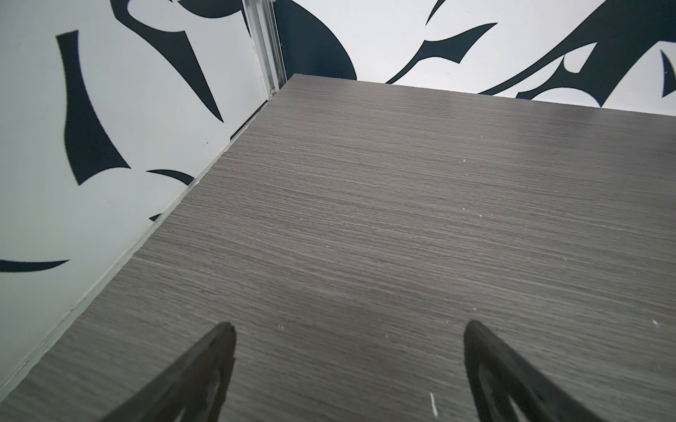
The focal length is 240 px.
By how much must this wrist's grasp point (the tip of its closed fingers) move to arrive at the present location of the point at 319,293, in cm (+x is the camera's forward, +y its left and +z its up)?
(8.4, 1.7, -1.2)

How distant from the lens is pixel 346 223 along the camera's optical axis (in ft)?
0.725

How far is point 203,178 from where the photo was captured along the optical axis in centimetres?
26.4

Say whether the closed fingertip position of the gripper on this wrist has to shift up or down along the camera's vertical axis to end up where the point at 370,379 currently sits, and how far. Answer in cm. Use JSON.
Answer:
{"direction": "down", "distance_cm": 4.8}

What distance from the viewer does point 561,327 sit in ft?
0.525

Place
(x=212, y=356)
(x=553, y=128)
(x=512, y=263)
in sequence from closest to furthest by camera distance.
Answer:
(x=212, y=356) → (x=512, y=263) → (x=553, y=128)

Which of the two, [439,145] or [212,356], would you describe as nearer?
[212,356]

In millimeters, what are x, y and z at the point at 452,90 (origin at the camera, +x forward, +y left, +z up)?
(398, -185, 180)

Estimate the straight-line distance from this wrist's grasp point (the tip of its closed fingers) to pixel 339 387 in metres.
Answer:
0.070

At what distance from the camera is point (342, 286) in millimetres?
182

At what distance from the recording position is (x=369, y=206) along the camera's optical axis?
0.234 metres

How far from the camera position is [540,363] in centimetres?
14.7

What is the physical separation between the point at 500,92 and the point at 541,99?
6.1 centimetres

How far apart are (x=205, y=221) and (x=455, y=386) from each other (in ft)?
0.763

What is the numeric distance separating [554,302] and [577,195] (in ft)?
0.436

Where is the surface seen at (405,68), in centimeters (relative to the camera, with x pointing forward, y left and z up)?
(39.9, -10.6, 21.6)

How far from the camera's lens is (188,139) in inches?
12.23

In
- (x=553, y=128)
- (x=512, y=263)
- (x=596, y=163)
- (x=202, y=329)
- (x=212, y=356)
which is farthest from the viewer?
(x=553, y=128)

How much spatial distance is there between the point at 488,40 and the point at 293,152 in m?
0.325

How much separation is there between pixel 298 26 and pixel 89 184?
36.5 cm

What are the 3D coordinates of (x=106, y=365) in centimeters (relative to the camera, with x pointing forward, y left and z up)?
(15.2, 15.2, -9.7)

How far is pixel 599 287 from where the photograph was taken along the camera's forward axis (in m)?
0.178

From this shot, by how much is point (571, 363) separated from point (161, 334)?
0.269 metres

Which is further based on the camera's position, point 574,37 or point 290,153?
point 574,37

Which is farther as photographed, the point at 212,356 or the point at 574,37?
the point at 574,37

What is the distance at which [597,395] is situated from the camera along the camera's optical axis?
0.137 m

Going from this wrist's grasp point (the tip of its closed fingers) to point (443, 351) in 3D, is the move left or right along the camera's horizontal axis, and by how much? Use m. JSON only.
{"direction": "right", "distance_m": 0.066}
